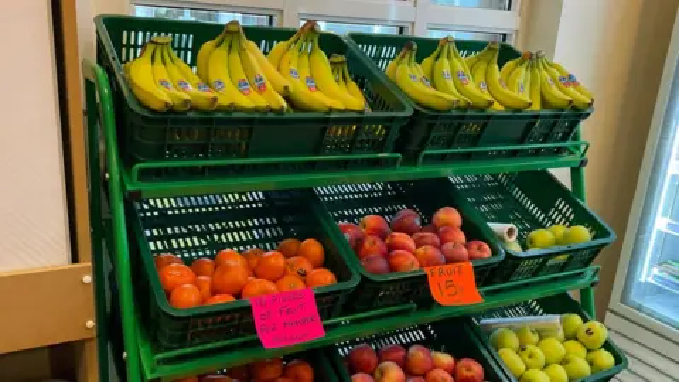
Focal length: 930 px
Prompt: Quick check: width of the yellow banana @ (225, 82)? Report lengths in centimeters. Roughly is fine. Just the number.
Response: 4

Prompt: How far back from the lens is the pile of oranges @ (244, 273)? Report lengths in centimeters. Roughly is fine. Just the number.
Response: 201

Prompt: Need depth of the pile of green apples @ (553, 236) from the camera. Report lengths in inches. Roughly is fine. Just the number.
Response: 97

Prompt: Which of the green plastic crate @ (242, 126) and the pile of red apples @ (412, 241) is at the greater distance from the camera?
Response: pile of red apples

